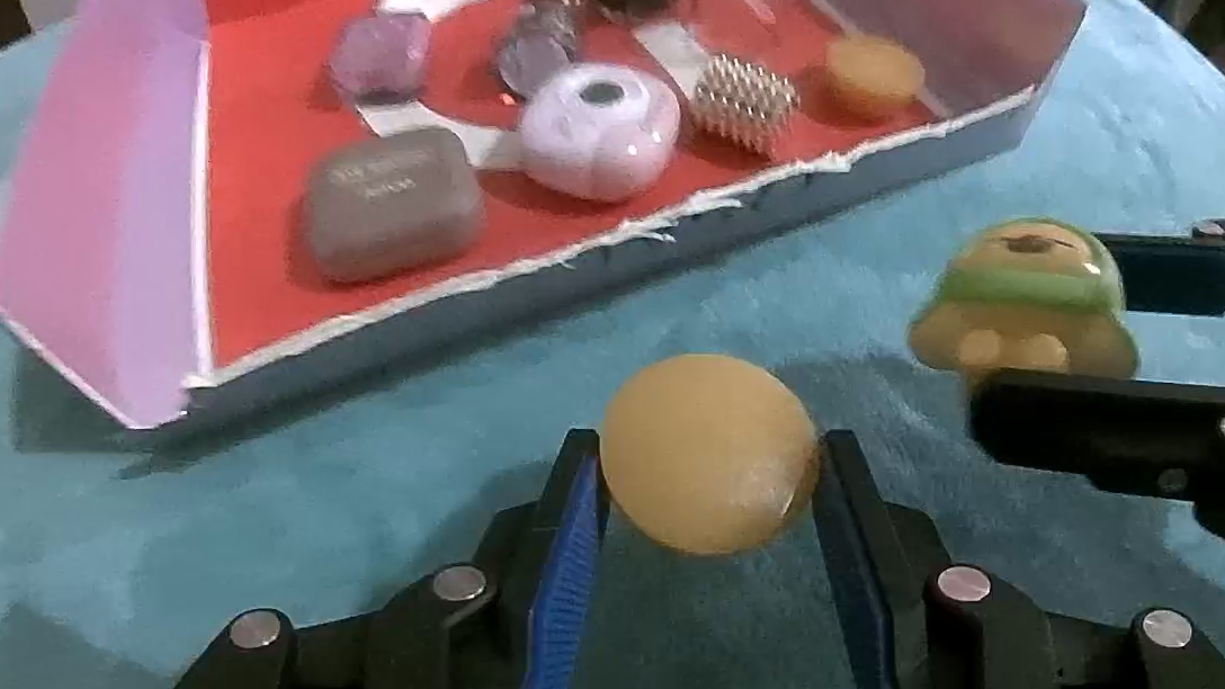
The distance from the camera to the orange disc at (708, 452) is 111 mm.
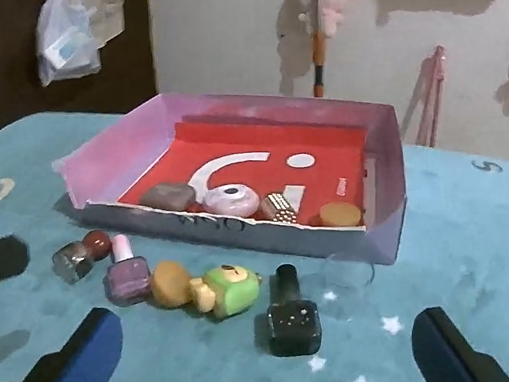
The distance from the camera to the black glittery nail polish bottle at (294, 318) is 257 mm.
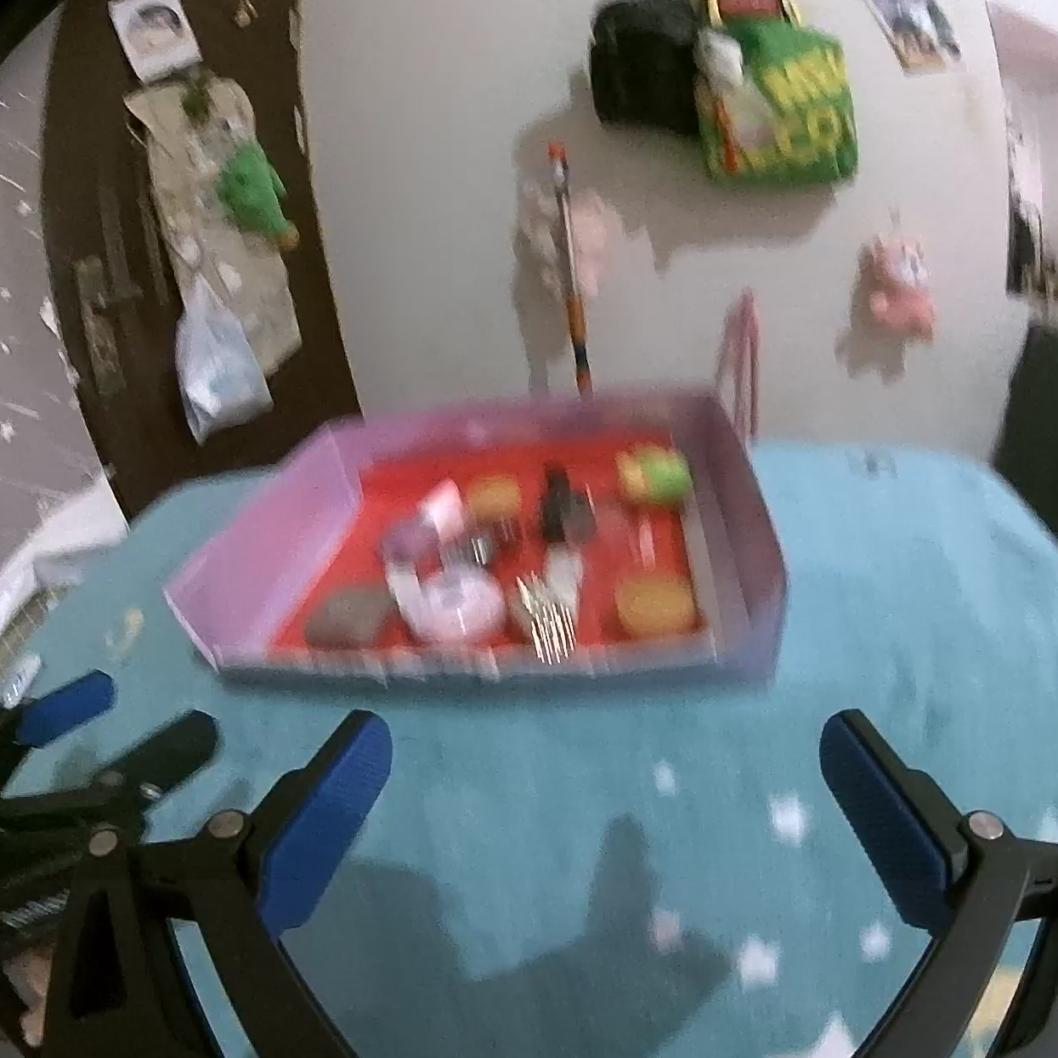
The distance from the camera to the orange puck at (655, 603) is 255 mm.
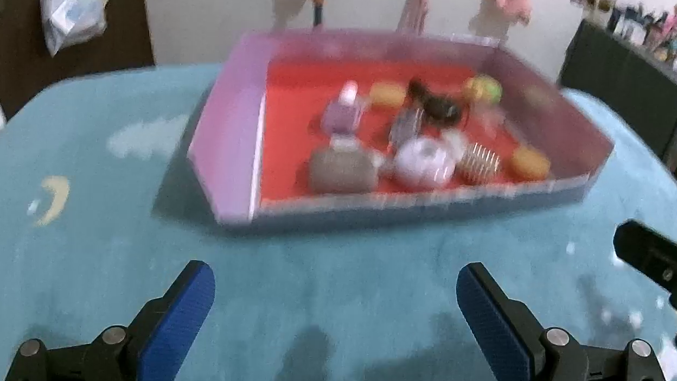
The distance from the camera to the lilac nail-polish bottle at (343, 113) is 302 mm.
